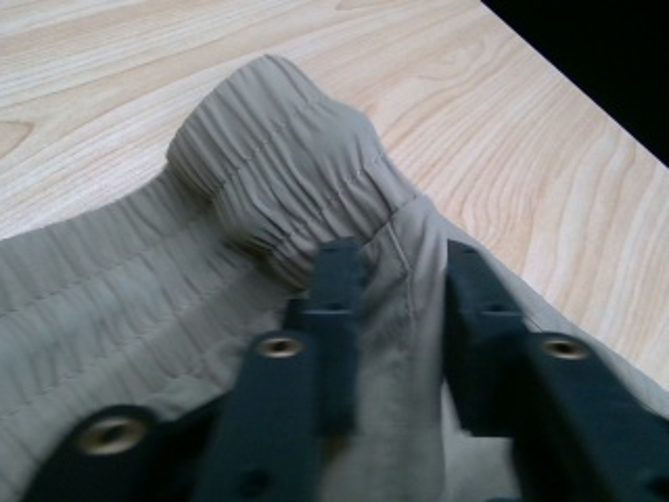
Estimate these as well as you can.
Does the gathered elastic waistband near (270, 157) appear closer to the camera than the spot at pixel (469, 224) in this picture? yes
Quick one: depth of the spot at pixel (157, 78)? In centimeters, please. Close to 19.2 centimeters.
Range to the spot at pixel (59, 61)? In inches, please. I'd estimate 7.1 inches.
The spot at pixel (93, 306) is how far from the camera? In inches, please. The spot at pixel (93, 306) sits about 5.1 inches away.
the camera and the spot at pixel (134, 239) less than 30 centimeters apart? yes
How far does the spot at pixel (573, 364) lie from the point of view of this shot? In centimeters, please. I'd estimate 6.3 centimeters.
